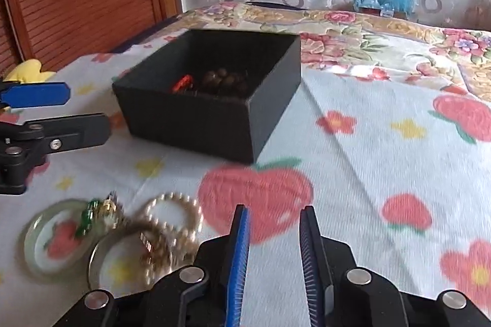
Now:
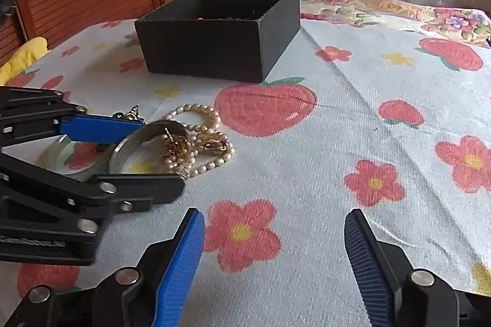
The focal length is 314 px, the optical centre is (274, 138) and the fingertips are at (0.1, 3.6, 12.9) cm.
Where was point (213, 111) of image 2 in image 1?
[196, 205]
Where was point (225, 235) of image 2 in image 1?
out of view
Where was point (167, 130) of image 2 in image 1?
[144, 236]
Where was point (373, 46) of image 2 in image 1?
[382, 111]
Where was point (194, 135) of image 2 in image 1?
[174, 241]
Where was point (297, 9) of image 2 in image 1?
[298, 58]
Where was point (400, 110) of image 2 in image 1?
[407, 209]
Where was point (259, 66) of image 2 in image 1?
[249, 150]
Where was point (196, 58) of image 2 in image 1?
[180, 132]
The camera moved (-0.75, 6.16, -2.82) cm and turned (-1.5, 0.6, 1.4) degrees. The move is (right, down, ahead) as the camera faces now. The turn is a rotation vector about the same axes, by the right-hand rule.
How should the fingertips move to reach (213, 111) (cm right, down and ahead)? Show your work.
Match in image 1: (196, 205)
Lens distortion: small
Corrected for the turn = (196, 205) rotated by (1.5, -0.6, -1.4) degrees = (194, 199)
Parallax in y = 199 - 111 = 88 px
Pixels from centre = 199 - 138 = 61 px
Depth = (focal length * move down - pixels from centre * move ahead) / parallax = (314 * 6.16 - 61 * (-2.82)) / 88 = (1934.24 - (-172.02)) / 88 = 2106.26 / 88 = 23.9 cm
Right of the camera: about -4.8 cm
Down from the camera: about -2.1 cm
Offset = (right, down, depth) - fingertips = (-4.8, -2.1, 23.9) - (0.1, 3.6, 12.9) = (-4.9, -5.7, 11.0) cm
Would the fingertips close on that exact spot? no
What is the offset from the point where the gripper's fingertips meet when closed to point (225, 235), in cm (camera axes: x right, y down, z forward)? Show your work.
Match in image 1: out of view, so can't triangulate
Depth by eye: about 15.4 cm
Right of the camera: about -2.5 cm
Down from the camera: about 5.0 cm
Offset = (right, down, depth) - fingertips = (-2.5, 5.0, 15.4) - (0.1, 3.6, 12.9) = (-2.6, 1.4, 2.5) cm
Would the fingertips close on that exact spot? no
